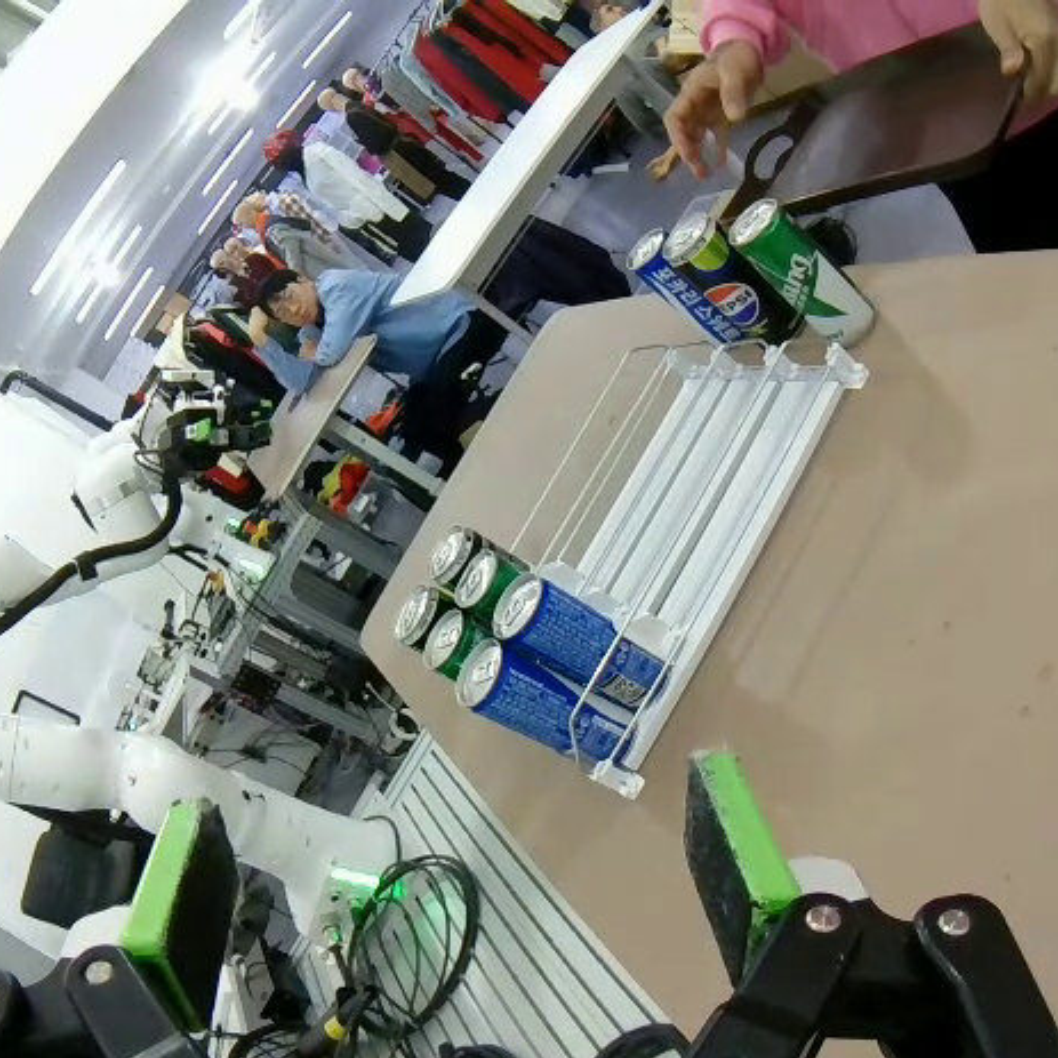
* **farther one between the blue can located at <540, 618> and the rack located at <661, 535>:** The rack
